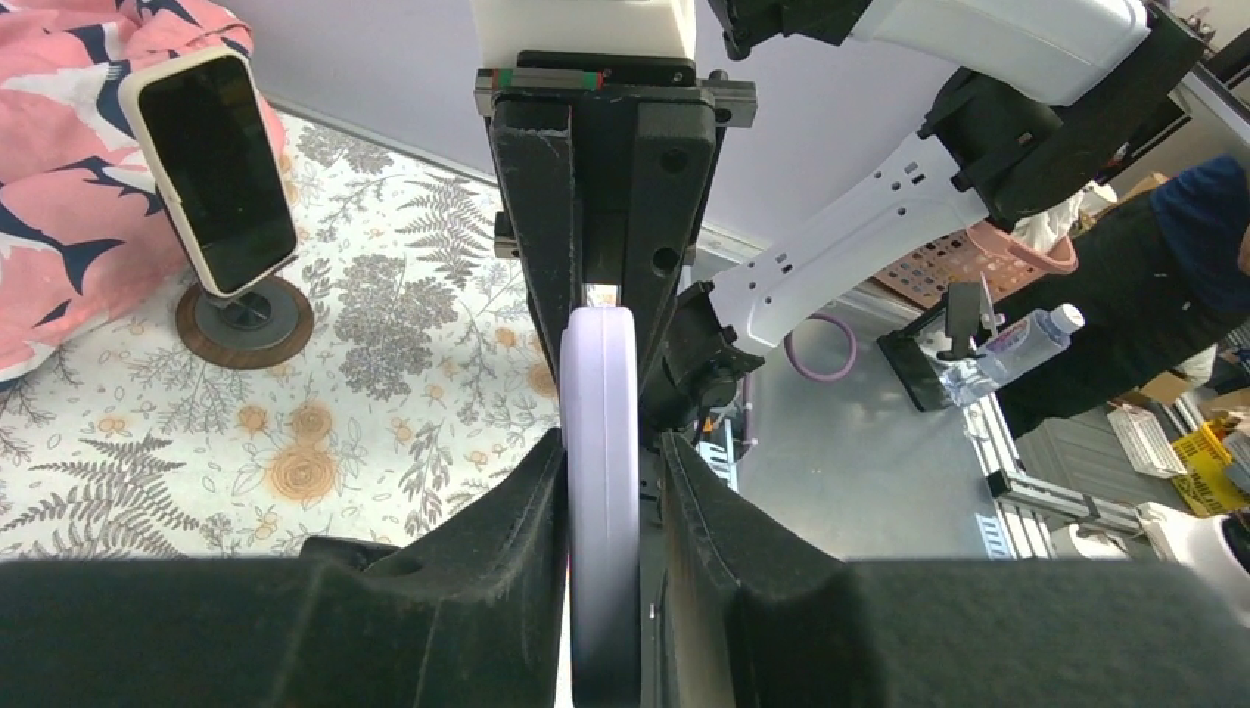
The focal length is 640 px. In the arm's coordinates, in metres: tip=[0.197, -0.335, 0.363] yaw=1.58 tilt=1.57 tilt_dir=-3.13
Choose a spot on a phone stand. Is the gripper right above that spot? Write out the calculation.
Phone stand: pixel (245, 332)
Going straight down, the gripper lands: below the picture
Error right in the picture ~ -0.175 m
Error up in the picture ~ 0.246 m
Picture right, in the arm's axes = (cos(yaw), sin(yaw)) = (cos(1.58), sin(1.58)) = (-0.009, 1.000)
Picture up, in the arm's axes = (-sin(yaw), cos(yaw)) = (-1.000, -0.009)
Move = error right * picture right + error up * picture up = -0.175 * (-0.009, 1.000) + 0.246 * (-1.000, -0.009) = (-0.244, -0.177) m
Goal = tip + move = (0.197, -0.335) + (-0.244, -0.177) = (-0.047, -0.512) m
Distance to move = sqrt((-0.244)**2 + (-0.177)**2) = 0.301 m
Lined up (within 0.02 m)? 0.301 >= 0.02, so no
